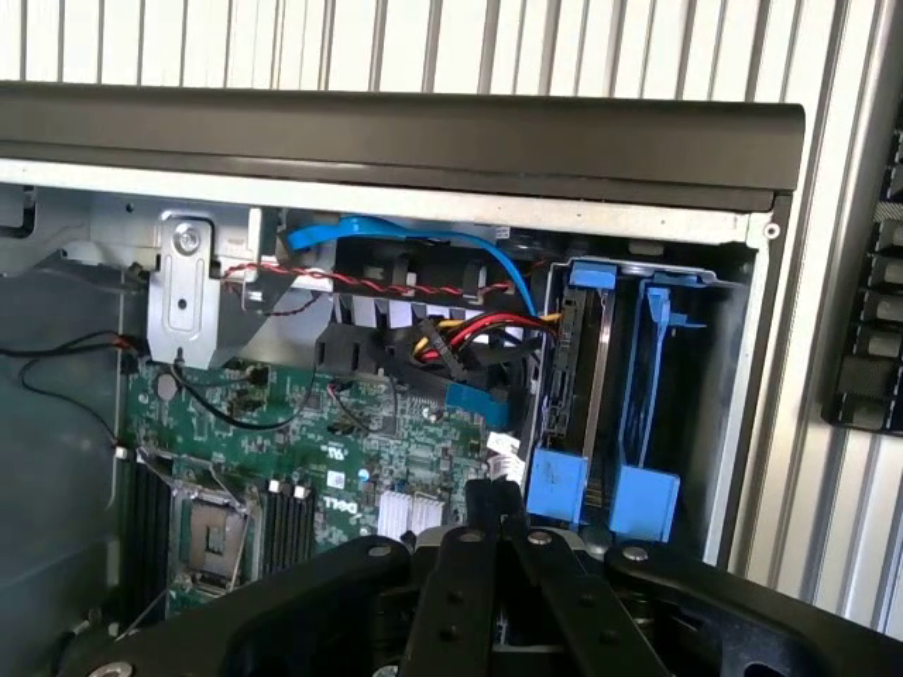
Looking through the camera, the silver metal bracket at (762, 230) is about 0.180 m away.
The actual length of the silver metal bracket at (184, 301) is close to 0.080 m.
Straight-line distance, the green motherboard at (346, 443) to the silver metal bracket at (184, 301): 0.145 m.
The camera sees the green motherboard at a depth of 0.395 m.
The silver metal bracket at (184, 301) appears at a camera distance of 0.321 m.
